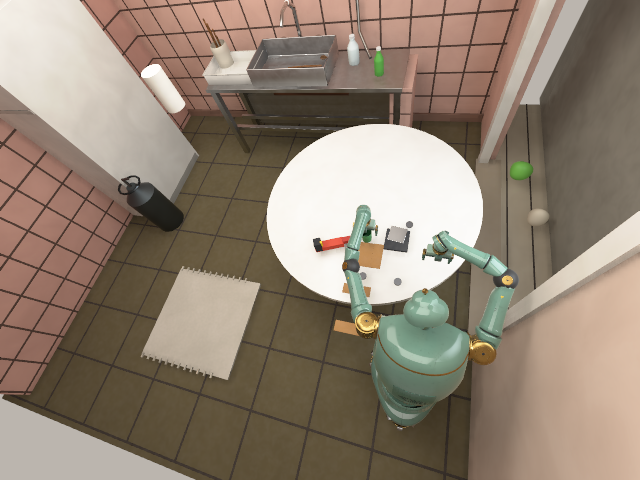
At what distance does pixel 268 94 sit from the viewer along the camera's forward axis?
3249mm

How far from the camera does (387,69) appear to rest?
2.43 metres

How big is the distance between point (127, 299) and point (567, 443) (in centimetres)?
327.5

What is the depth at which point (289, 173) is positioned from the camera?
228.0 centimetres

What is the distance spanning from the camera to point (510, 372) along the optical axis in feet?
4.67

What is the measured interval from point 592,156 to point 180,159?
3.61 m

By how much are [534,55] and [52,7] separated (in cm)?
324.0

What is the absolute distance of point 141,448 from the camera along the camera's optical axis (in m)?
2.30

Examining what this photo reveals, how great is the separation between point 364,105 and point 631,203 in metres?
2.22

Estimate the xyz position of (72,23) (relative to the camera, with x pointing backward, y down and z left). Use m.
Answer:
(-2.225, -1.570, 1.795)

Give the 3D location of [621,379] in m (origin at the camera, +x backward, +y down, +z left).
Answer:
(-0.732, 0.333, -0.719)

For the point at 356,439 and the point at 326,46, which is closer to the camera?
the point at 356,439

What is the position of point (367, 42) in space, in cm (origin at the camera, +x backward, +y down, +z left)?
(-267.7, -172.3, -41.4)

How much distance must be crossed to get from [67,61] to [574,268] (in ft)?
10.60

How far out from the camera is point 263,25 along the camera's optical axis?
2.77 metres

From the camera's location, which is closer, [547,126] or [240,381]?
[240,381]

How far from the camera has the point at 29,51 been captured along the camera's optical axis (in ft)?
6.60

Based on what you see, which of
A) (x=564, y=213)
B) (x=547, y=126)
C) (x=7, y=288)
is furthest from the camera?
(x=547, y=126)

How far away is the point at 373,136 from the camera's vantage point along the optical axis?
2286 mm

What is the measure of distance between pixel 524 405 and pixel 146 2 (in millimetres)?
4088

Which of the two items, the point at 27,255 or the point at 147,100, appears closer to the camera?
the point at 27,255

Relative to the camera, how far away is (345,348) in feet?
7.70

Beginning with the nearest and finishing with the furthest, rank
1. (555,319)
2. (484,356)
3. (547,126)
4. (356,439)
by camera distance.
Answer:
1. (555,319)
2. (484,356)
3. (356,439)
4. (547,126)
